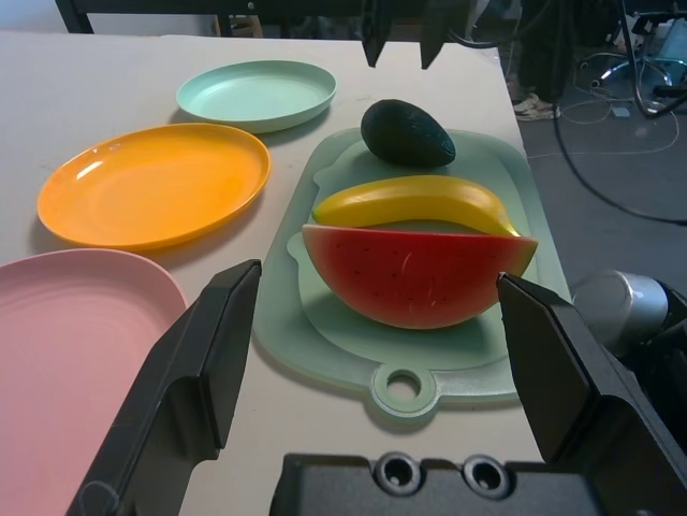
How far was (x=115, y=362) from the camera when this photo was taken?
252 millimetres

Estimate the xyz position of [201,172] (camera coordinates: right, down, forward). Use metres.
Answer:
(-0.138, -0.085, 0.409)

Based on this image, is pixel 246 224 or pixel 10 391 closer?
pixel 10 391

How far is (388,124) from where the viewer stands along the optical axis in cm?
37.2

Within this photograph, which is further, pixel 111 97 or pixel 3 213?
pixel 111 97

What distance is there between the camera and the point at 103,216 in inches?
14.17

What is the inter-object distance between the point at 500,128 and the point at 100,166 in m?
0.410

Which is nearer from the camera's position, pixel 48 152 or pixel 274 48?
pixel 48 152

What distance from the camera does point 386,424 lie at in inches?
8.62

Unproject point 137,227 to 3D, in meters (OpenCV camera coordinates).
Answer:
(-0.170, -0.027, 0.348)

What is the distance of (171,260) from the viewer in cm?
32.0

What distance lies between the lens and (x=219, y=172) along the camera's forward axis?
1.333ft

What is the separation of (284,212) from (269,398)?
0.557 feet

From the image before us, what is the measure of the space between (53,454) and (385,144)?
1.059 ft

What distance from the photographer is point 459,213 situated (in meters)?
0.334

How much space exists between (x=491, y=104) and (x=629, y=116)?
2179mm

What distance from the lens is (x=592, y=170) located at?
1.832 meters
